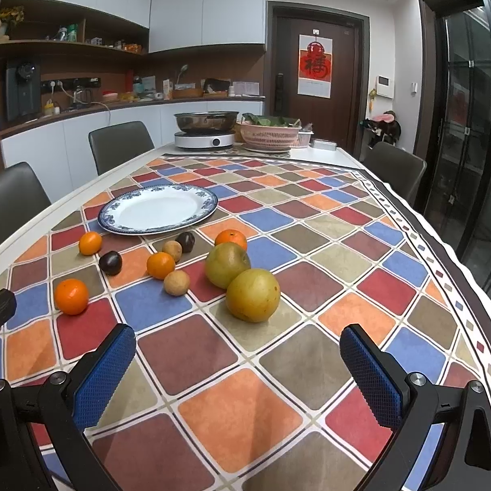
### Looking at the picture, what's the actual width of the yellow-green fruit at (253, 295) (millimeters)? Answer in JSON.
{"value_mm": 46}

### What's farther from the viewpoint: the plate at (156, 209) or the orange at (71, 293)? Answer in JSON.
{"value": "plate"}

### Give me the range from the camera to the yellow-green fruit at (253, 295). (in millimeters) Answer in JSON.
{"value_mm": 205}

